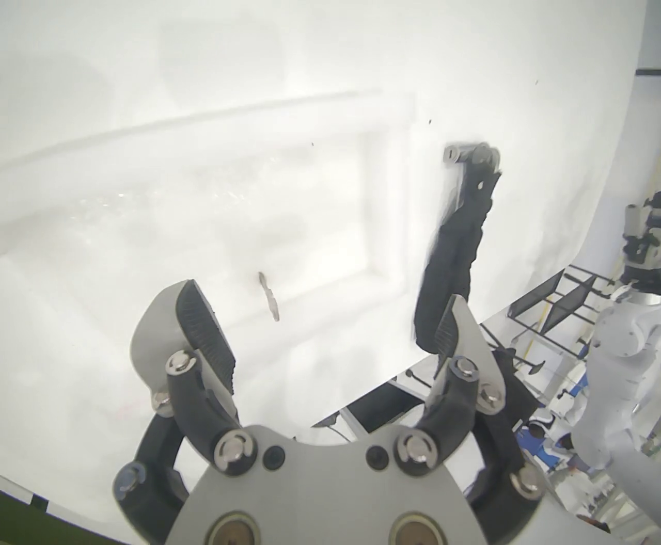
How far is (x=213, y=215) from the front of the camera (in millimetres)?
160

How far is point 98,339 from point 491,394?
0.226 meters

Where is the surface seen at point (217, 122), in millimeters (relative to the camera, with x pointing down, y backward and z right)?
(-76, -114, -52)

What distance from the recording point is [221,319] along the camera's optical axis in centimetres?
19.6

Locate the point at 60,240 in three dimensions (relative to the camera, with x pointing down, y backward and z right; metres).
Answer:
(-0.024, -0.127, -0.148)

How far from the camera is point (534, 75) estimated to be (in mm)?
248

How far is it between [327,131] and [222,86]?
0.071 metres

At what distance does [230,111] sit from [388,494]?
19.6 cm

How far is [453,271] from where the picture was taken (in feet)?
1.006

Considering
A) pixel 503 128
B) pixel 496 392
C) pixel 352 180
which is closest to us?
pixel 496 392

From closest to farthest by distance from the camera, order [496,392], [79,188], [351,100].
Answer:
[496,392] → [79,188] → [351,100]

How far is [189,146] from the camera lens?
0.117 m

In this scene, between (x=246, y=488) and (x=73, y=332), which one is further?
(x=73, y=332)

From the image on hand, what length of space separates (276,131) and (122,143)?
73mm

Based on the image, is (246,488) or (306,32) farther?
(306,32)

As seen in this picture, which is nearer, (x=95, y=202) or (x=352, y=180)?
(x=95, y=202)

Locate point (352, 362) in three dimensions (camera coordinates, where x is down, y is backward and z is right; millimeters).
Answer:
(105, -326, 36)

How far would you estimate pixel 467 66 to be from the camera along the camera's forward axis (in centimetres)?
21.0

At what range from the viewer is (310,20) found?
0.147 metres

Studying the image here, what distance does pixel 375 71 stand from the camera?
17.9 centimetres

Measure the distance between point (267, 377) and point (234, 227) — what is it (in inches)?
6.79

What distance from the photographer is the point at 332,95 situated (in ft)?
0.569

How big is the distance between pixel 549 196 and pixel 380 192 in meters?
0.370
